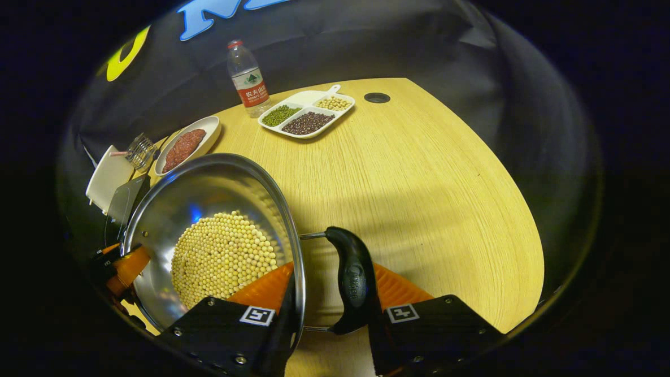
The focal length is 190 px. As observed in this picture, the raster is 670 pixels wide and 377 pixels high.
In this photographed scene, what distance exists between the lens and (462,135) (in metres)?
0.224

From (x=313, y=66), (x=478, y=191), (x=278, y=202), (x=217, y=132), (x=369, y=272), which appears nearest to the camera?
(x=369, y=272)

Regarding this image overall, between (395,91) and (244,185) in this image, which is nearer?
(244,185)

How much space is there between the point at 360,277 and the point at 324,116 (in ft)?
0.896

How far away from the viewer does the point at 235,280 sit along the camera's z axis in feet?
0.455

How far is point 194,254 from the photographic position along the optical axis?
0.158 meters

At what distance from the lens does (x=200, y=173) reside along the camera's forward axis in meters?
0.169

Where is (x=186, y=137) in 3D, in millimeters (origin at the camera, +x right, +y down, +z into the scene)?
(-350, -139, 301)

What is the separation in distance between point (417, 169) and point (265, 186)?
16.8cm

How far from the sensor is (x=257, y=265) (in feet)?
0.494

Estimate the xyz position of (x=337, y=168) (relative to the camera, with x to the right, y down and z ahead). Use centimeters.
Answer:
(0.3, -2.8, 21.9)

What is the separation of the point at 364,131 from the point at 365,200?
13.1cm

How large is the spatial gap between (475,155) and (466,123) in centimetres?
33.6

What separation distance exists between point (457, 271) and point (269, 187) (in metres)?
0.188

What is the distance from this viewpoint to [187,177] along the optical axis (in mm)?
168

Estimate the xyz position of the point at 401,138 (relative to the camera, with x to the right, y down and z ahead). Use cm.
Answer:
(9.6, -8.0, 23.5)

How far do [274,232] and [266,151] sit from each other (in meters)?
0.159

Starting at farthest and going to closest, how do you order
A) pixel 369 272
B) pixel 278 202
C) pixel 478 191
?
pixel 478 191 > pixel 278 202 > pixel 369 272

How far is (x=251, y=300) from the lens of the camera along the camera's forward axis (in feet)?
0.235

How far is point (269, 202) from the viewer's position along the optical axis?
0.511ft

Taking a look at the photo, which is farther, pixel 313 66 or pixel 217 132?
pixel 313 66

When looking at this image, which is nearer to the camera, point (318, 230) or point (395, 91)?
point (318, 230)

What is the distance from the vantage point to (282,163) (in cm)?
24.1
